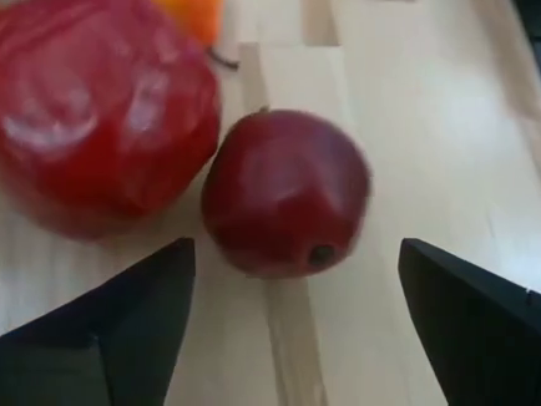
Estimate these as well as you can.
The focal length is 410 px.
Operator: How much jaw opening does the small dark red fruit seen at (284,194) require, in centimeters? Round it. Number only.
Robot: 4
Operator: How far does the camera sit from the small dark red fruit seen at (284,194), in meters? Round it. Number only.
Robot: 0.09
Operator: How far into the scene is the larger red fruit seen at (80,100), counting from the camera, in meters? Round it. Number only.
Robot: 0.08
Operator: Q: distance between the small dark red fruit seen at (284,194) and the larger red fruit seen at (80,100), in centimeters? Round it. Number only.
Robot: 5
